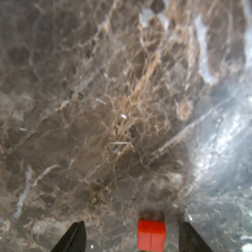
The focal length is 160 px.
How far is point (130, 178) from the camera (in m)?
0.09
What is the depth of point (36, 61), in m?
0.07
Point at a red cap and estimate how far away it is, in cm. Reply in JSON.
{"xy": [151, 235], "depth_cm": 9.5}
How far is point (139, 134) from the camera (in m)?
0.08
